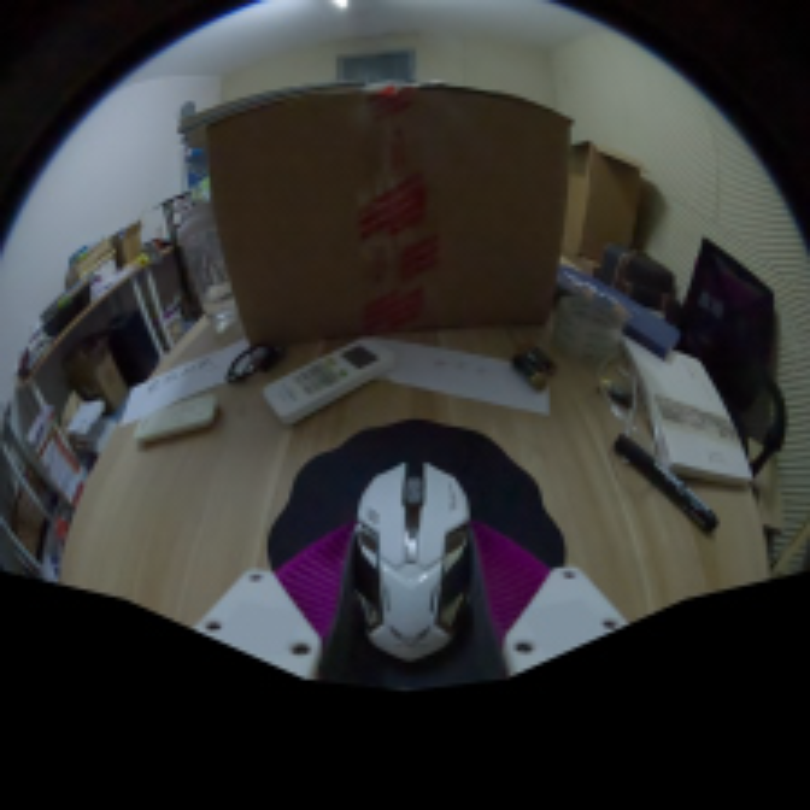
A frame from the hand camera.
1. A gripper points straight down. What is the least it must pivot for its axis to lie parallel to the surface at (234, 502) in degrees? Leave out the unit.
90
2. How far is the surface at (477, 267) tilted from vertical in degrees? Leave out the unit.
3
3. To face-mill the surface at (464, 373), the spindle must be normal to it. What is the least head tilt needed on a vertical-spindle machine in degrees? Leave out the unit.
1
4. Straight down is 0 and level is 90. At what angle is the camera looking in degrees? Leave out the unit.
48
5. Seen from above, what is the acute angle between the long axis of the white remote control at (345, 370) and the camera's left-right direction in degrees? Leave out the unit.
41
